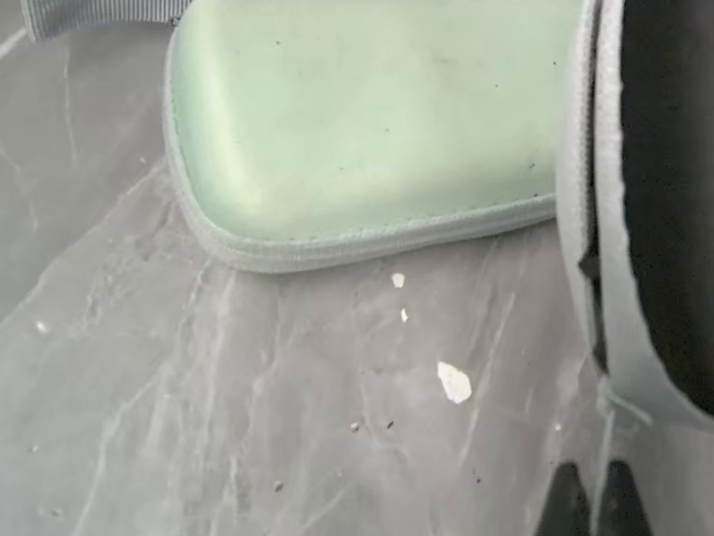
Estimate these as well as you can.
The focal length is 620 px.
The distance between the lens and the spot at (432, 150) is 7.5 in.
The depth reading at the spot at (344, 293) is 8.6 in.
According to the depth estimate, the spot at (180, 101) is 7.7 in from the camera.
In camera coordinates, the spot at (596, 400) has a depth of 8.6 in.
